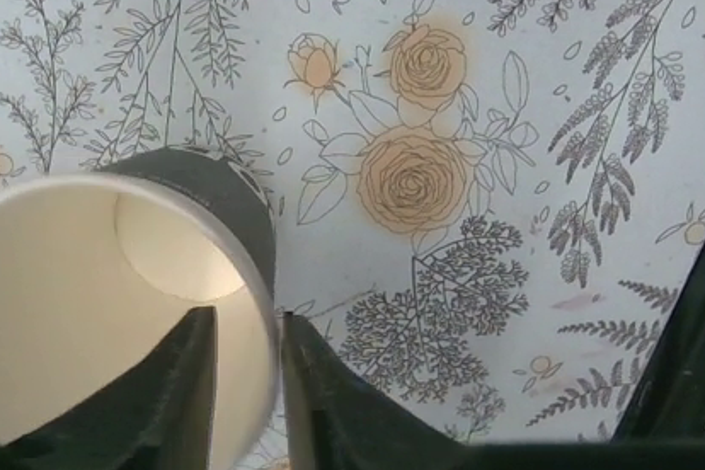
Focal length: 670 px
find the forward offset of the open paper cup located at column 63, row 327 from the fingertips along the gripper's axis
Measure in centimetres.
It's 2.7 centimetres.
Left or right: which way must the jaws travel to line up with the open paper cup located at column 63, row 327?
From what I can see, left.
